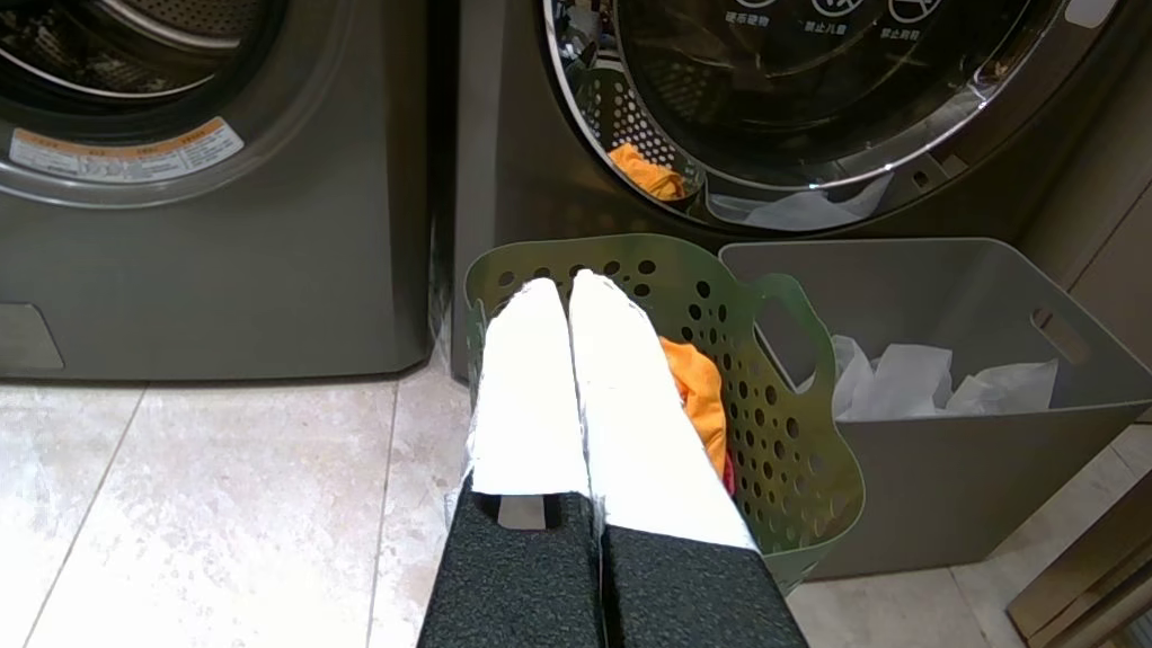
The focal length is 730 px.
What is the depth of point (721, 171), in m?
0.776
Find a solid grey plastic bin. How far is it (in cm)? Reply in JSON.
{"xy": [960, 471], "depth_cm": 69.8}
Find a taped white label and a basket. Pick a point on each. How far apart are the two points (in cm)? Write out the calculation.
Taped white label: pixel (179, 156), depth ≈ 79.3 cm
Basket: pixel (800, 480), depth ≈ 63.0 cm
Difference in the image plane ≈ 69.2 cm
Depth difference = 79.3 - 63.0 = 16.3 cm
Total distance = √(difference in the image plane² + depth difference²) = √(69.2² + 16.3²) = 71.1 cm
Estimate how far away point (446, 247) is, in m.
0.938
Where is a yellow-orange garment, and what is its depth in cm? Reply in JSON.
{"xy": [661, 182], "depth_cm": 78.6}
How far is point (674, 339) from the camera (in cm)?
83.3
